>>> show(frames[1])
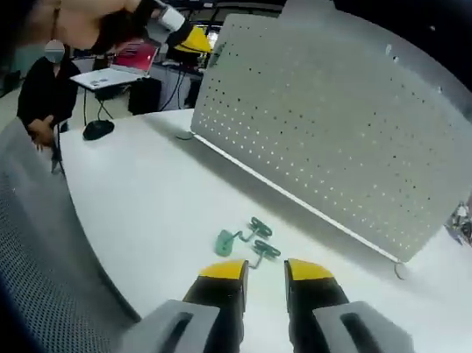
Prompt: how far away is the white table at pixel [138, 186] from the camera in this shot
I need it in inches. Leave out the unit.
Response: 12.2

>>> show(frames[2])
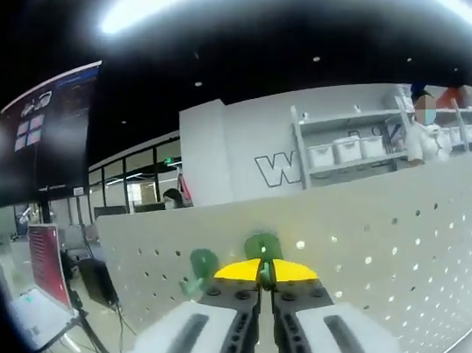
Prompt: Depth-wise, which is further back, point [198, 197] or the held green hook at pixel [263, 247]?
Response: point [198, 197]

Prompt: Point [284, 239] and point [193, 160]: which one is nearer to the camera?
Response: point [284, 239]

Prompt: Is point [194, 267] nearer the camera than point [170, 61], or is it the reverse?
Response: point [194, 267]

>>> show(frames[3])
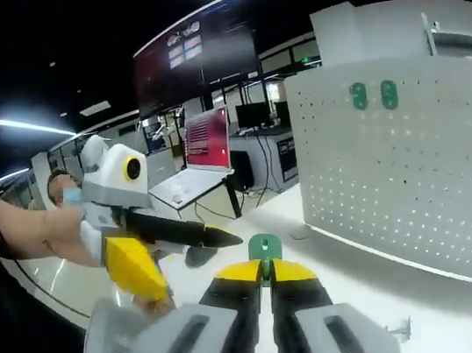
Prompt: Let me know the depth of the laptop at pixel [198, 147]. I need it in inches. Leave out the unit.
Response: 31.9

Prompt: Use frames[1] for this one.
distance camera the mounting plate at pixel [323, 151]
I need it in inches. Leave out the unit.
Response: 13.4

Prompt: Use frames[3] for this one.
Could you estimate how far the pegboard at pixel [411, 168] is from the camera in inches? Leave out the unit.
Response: 7.3

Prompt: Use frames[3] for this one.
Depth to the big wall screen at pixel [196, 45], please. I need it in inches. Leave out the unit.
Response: 20.9

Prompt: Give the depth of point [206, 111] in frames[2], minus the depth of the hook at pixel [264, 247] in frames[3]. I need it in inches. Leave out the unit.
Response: 105.1

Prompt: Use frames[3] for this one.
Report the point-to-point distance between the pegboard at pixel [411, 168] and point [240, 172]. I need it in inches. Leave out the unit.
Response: 98.4

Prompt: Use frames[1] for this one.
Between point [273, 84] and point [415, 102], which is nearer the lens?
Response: point [415, 102]

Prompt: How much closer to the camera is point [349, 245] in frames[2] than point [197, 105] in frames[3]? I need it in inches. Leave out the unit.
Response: 179.3

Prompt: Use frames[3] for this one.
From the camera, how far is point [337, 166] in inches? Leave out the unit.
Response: 12.4

